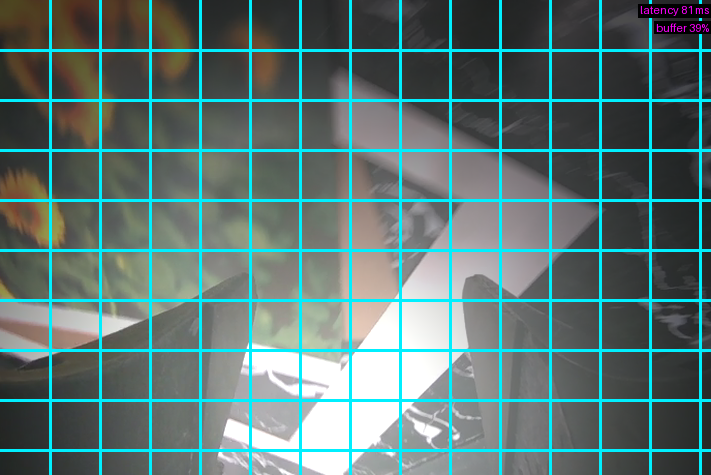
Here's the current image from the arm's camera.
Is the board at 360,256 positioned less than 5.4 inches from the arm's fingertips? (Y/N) Y
